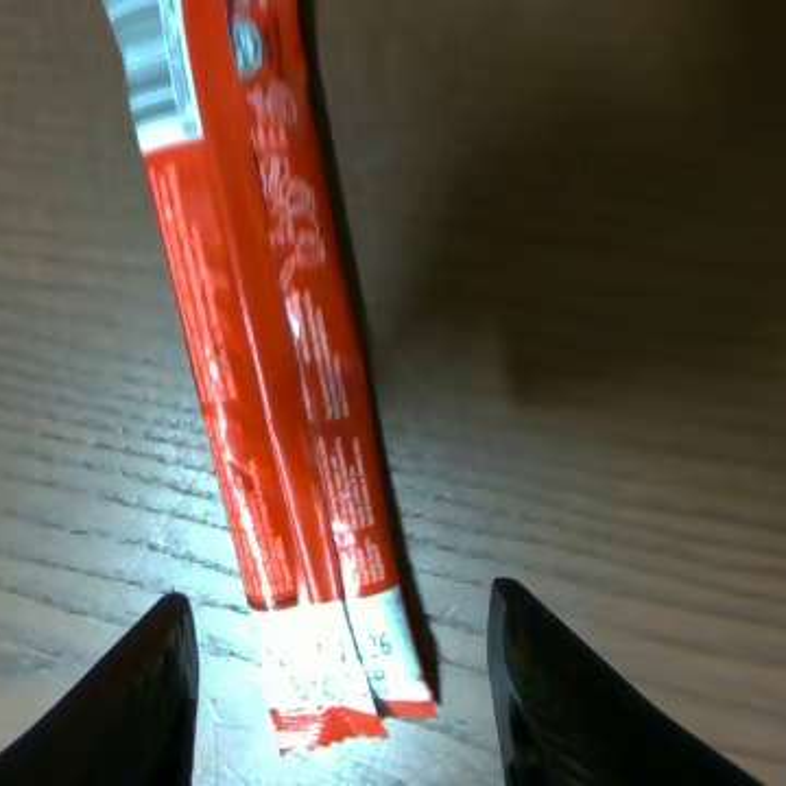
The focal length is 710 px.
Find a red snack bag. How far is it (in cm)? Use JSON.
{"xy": [217, 90], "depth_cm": 11.1}
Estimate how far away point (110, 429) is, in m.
0.139
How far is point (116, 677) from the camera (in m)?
0.069
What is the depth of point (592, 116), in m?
0.115
